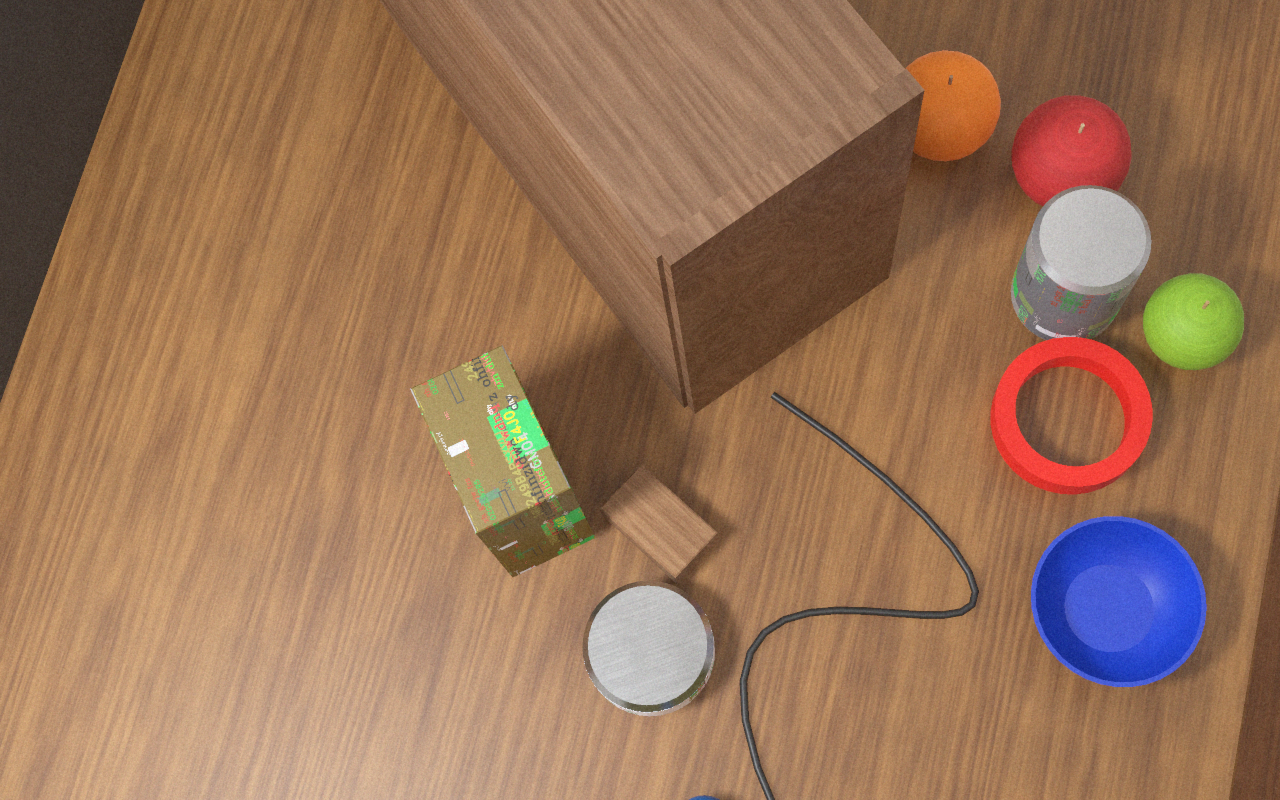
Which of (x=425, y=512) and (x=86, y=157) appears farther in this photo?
(x=86, y=157)

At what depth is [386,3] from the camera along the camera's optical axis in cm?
126.4

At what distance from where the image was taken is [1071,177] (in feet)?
3.764

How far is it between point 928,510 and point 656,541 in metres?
0.184

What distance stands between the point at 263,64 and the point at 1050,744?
0.741 m

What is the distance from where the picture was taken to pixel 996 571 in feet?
3.749

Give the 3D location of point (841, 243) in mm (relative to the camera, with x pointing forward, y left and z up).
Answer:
(1064, -124, 96)

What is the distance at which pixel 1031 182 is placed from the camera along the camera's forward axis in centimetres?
116.6

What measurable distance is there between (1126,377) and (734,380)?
26.1 centimetres

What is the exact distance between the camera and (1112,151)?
1.146 metres

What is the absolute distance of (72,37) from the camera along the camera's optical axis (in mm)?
1214

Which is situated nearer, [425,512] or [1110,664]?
[1110,664]

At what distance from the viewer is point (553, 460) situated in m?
1.029

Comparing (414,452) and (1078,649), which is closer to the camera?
(1078,649)

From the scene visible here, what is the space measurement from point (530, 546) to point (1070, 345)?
1.262ft

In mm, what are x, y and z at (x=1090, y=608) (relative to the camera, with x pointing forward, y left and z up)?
(1128, -294, -136)

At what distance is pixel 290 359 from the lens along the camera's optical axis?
1.220 meters
